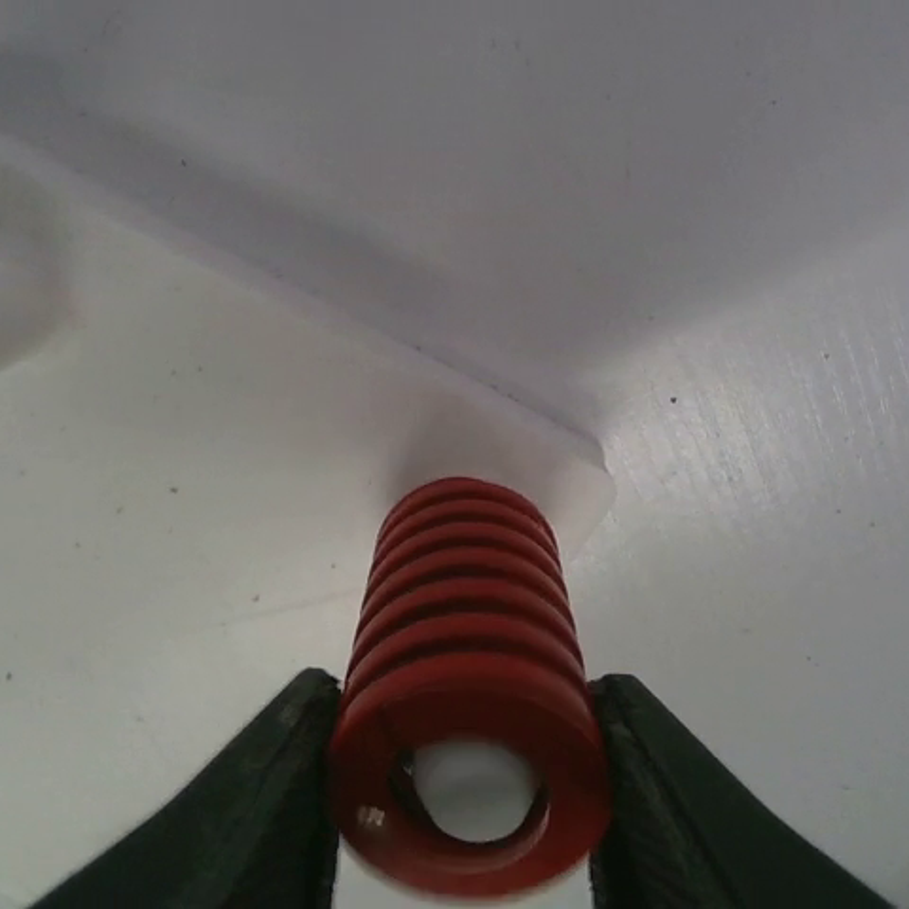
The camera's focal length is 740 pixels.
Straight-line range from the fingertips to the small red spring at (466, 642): 1.9cm.
